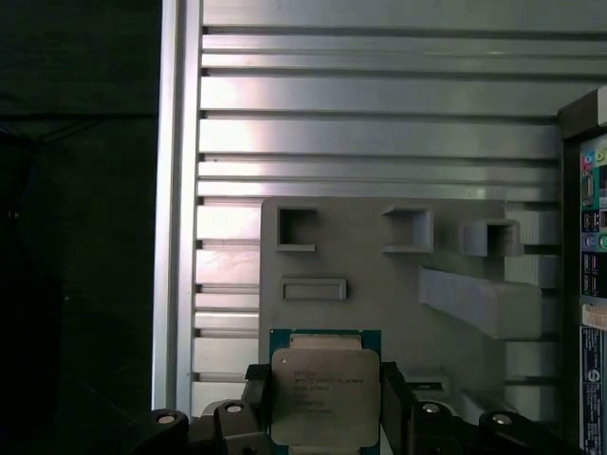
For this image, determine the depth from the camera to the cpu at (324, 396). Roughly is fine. 6 in.
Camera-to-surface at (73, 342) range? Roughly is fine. 46 in.
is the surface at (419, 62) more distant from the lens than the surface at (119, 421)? No.
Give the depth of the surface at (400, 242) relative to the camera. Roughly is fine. 13 in.
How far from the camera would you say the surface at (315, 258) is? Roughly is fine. 13 in.
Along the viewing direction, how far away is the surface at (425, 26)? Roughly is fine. 14 in.
